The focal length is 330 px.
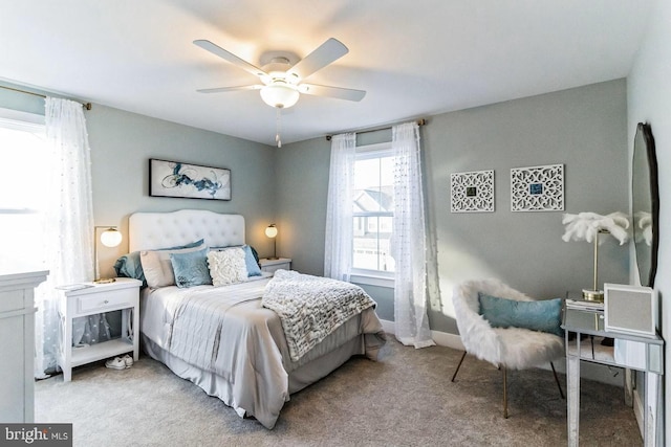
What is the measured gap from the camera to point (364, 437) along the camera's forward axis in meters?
2.07

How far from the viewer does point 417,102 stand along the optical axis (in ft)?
10.5

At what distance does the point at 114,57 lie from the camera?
2320 mm

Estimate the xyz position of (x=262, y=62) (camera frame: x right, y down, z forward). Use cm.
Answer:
(-52, -116, 235)

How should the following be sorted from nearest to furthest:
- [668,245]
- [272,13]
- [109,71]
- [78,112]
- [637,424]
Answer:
[668,245] < [272,13] < [637,424] < [109,71] < [78,112]

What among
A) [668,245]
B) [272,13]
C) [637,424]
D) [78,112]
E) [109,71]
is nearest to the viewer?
[668,245]

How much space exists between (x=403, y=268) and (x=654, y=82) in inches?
99.7

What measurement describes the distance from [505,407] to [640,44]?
2.57 meters

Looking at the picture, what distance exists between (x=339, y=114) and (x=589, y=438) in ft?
11.0

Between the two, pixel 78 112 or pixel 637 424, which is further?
pixel 78 112

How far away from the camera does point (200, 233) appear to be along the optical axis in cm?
403

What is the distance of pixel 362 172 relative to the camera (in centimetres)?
429

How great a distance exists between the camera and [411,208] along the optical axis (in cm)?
367

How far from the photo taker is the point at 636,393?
229cm

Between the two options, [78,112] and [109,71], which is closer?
[109,71]

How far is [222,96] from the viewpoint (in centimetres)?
310

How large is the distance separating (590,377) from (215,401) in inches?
122

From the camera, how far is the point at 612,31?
202cm

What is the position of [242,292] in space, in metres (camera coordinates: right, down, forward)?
(-0.82, 0.61, 2.91)

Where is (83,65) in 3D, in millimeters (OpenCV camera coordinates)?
(-1886, -1184, 2451)

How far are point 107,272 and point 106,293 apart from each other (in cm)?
49

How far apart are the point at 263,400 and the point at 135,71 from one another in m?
2.62
